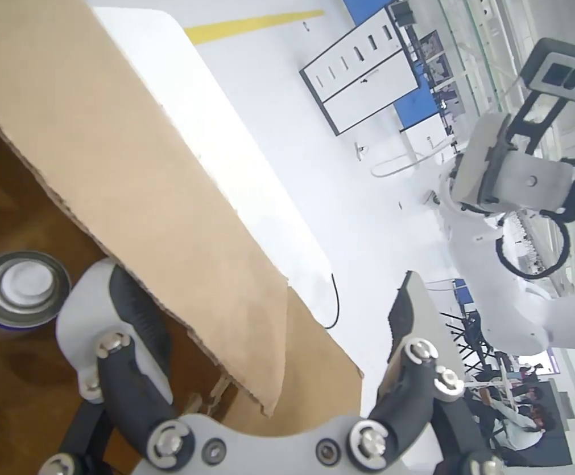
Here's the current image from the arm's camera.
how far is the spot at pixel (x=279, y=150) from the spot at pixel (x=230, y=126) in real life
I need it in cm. around 163.5 centimetres
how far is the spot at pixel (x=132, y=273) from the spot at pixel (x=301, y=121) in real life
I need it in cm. around 259.6 centimetres
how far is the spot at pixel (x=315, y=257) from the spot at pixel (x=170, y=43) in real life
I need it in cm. around 47.4 centimetres
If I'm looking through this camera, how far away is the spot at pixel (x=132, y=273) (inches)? around 3.8 inches
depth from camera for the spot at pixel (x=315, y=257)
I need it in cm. around 60.9 centimetres
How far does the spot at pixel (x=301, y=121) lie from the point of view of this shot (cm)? around 247.5 centimetres
